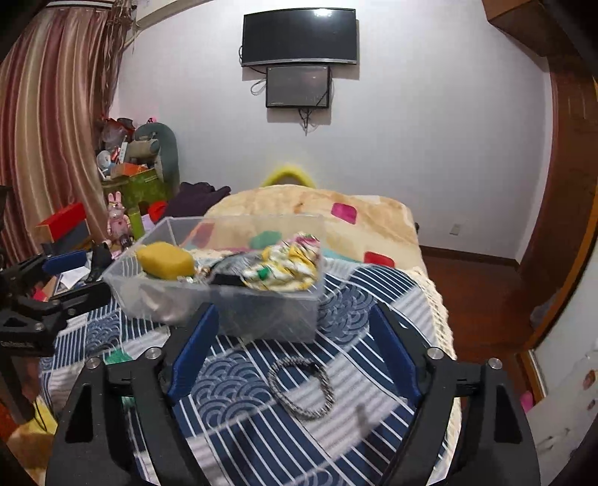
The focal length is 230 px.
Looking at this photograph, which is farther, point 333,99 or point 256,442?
point 333,99

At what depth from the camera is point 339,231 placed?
0.64 metres

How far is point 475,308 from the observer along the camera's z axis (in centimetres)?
111.7

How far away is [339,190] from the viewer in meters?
1.52

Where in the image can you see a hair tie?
(301, 389)

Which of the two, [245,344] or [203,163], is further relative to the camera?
[203,163]

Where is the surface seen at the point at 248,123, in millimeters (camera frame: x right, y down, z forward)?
(-298, -852, 1393)

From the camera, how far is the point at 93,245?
2.085ft

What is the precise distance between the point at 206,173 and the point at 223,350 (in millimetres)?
1680

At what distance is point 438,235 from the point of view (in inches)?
59.85

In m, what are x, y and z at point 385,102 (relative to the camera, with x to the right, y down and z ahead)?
(0.585, -0.915, 1.157)

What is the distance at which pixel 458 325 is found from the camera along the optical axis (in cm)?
103.0

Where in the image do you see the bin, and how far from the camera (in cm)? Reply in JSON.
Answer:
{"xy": [269, 314], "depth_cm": 20.1}

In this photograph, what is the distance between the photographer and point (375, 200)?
2.623 feet

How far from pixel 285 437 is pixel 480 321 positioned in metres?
1.49

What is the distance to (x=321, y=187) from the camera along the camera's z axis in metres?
1.54

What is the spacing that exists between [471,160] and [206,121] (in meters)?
1.94

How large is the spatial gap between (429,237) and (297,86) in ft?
4.64

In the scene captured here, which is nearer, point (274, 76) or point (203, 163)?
point (274, 76)
